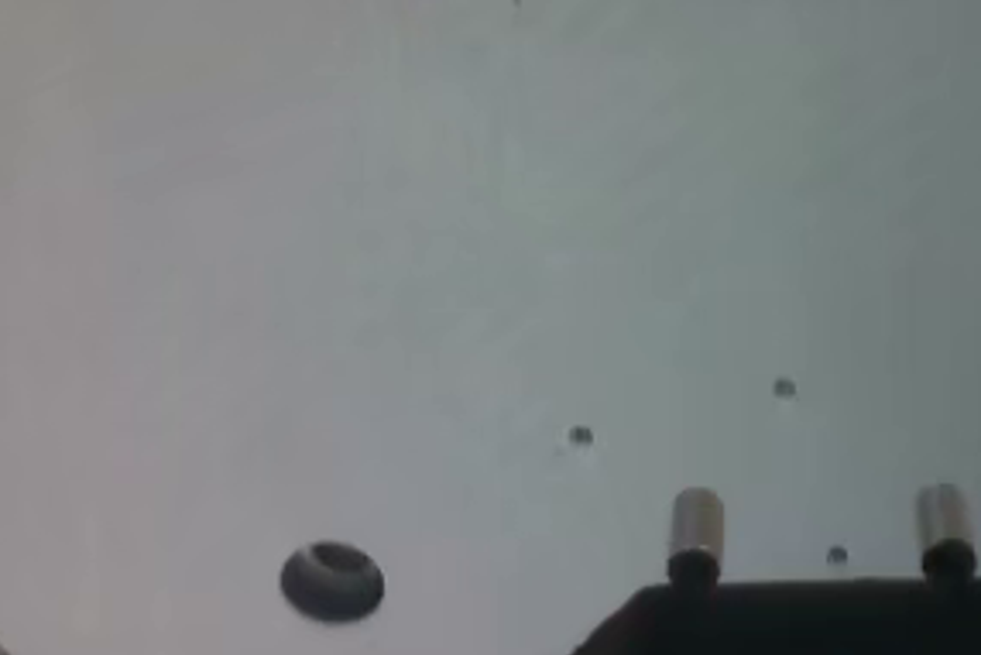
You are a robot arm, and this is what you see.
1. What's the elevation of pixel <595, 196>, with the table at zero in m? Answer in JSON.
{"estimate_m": 0.000}
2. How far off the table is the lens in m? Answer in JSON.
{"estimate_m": 0.300}
